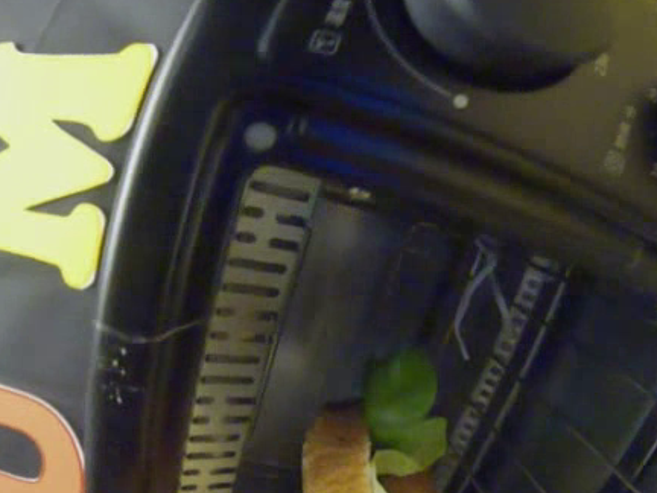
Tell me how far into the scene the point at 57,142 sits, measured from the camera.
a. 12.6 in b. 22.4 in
b. 22.4 in
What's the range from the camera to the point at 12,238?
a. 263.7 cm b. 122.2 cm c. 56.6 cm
c. 56.6 cm
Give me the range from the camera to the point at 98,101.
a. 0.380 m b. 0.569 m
b. 0.569 m
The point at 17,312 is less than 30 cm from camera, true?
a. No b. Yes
a. No
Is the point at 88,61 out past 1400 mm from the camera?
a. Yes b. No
b. No
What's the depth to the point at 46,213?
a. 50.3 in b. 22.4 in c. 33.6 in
b. 22.4 in
